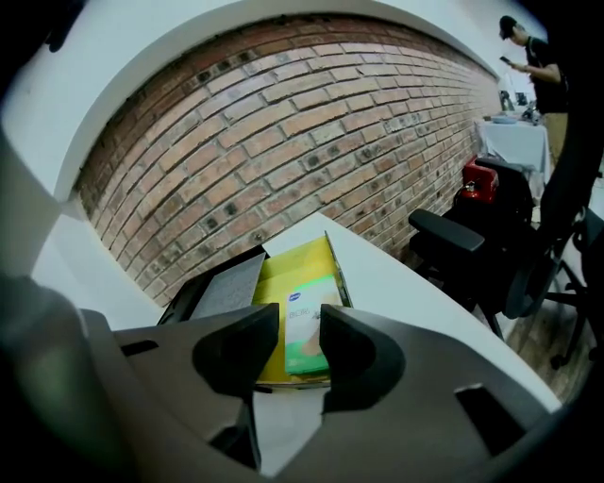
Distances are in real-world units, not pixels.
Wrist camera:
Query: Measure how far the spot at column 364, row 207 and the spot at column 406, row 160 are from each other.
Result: roughly 28.8 centimetres
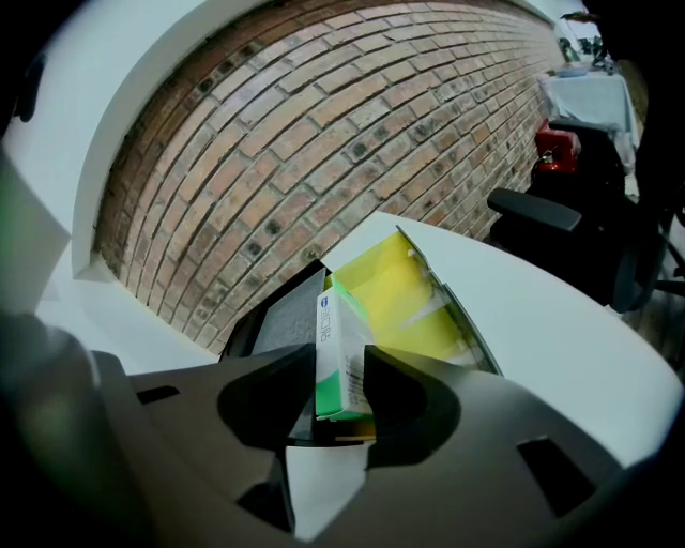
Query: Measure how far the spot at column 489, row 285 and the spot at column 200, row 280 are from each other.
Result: roughly 63.6 centimetres
